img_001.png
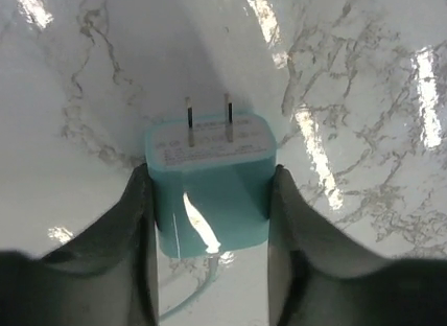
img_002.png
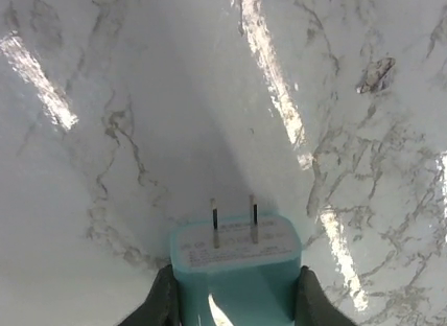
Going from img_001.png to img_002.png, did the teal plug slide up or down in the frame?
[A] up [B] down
B
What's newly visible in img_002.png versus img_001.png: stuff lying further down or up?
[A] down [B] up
B
